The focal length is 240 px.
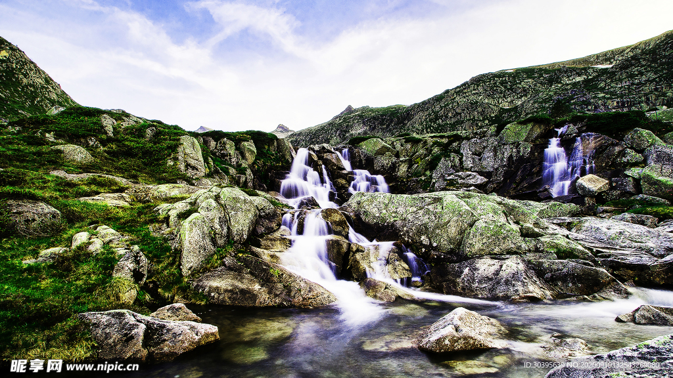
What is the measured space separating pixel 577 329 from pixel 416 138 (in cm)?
3688

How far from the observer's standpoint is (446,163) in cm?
3691

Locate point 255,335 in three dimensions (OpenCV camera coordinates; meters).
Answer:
(-3.11, 5.60, 9.38)

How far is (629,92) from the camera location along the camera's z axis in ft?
208

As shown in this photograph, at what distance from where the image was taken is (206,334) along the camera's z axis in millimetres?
8438

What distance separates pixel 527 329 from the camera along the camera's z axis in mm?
9273

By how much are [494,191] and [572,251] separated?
20.8 m

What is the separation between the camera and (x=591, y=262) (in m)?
13.5

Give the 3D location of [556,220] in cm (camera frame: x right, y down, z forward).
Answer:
(1810, 262, 2011)

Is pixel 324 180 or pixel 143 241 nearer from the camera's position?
pixel 143 241

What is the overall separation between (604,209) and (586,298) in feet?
49.0

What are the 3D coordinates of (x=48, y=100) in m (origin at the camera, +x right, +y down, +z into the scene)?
(-72.88, -22.57, 62.09)

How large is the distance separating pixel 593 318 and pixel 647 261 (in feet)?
22.4

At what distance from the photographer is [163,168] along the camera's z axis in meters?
24.2

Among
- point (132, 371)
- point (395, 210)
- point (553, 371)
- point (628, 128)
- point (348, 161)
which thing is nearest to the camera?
point (553, 371)

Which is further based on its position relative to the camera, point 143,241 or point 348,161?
point 348,161

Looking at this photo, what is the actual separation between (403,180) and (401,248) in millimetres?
24052

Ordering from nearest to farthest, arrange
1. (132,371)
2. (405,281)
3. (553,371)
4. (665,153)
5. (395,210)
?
1. (553,371)
2. (132,371)
3. (405,281)
4. (395,210)
5. (665,153)

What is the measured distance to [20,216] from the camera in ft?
33.7

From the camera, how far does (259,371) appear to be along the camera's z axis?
7.12 meters

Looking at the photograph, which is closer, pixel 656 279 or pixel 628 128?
pixel 656 279

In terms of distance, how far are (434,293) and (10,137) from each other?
116 ft

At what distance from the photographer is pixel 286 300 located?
1249 cm
